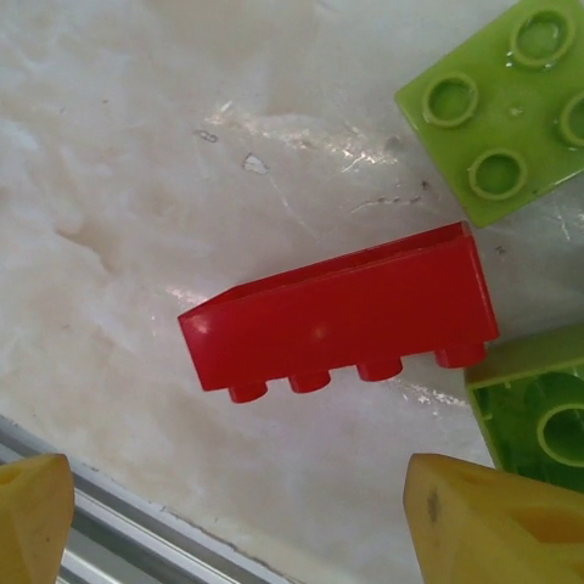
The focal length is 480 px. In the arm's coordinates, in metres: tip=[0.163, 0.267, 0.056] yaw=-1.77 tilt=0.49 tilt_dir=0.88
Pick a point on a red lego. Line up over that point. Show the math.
Red lego: pixel (340, 314)
Spot straight below the gripper: (308, 388)
Offset right in the picture ≈ 0.014 m
Offset up in the picture ≈ 0.030 m
Picture right, in the arm's axes = (cos(yaw), sin(yaw)) = (cos(-1.77), sin(-1.77)) = (-0.198, -0.980)
Picture up, in the arm's axes = (-sin(yaw), cos(yaw)) = (0.980, -0.198)
Move = offset right × picture right + offset up × picture up = 0.014 × (-0.198, -0.980) + 0.030 × (0.980, -0.198) = (0.027, -0.020) m
Goal = tip + move = (0.163, 0.267) + (0.027, -0.020) = (0.190, 0.247) m
Length of the move = √(0.027² + (-0.020)²) = 0.034 m
Lined up to begin with (within 0.02 m)? 0.034 ≥ 0.02, so no
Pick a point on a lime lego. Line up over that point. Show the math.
Lime lego: pixel (511, 104)
Spot straight below the gripper: (308, 388)
Offset right in the picture ≈ 0.041 m
Offset up in the picture ≈ 0.069 m
Picture right, in the arm's axes = (cos(yaw), sin(yaw)) = (cos(-1.77), sin(-1.77)) = (-0.198, -0.980)
Picture up, in the arm's axes = (-sin(yaw), cos(yaw)) = (0.980, -0.198)
Move = offset right × picture right + offset up × picture up = 0.041 × (-0.198, -0.980) + 0.069 × (0.980, -0.198) = (0.060, -0.054) m
Goal = tip + move = (0.163, 0.267) + (0.060, -0.054) = (0.223, 0.213) m
Length of the move = √(0.060² + (-0.054)²) = 0.081 m
Lined up to begin with (within 0.02 m)? 0.081 ≥ 0.02, so no
